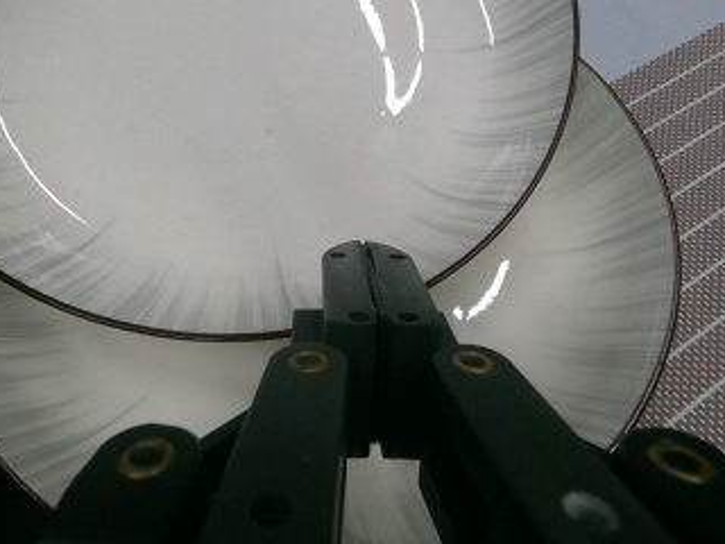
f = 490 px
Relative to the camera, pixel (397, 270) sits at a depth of 9 cm.
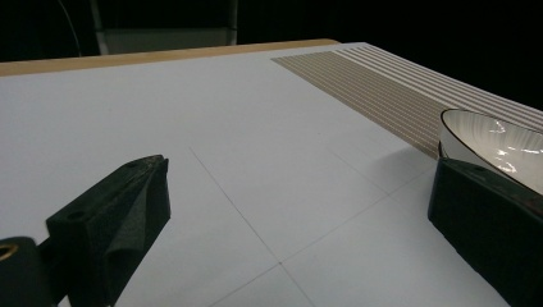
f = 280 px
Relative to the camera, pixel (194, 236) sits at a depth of 18 cm.
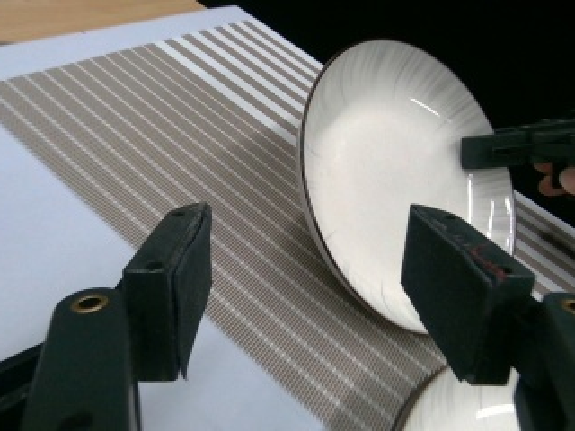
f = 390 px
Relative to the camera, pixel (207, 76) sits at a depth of 33 cm.
